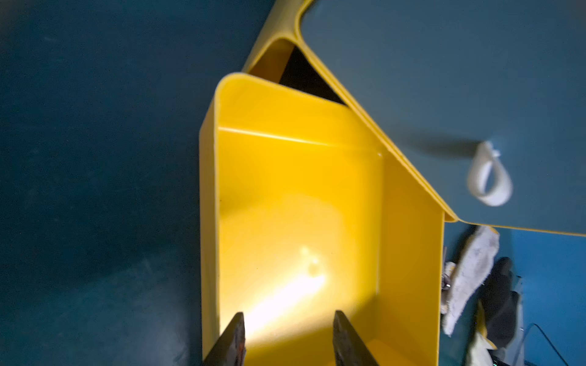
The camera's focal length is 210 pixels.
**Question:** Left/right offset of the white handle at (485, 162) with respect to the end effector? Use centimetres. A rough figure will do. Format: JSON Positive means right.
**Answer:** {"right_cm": 9}

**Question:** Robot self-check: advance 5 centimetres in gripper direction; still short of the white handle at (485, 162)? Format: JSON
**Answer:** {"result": false}

